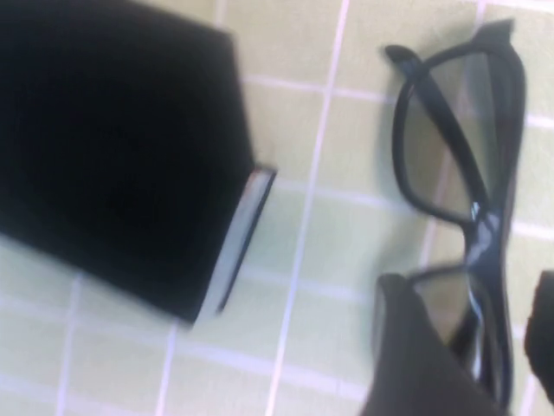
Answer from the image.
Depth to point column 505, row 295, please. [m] 0.203 meters
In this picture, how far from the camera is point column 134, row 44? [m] 0.214 meters
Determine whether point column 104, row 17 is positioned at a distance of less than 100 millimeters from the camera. no
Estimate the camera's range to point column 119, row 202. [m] 0.217 meters
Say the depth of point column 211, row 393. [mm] 239 millimeters
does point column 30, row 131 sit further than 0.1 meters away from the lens yes
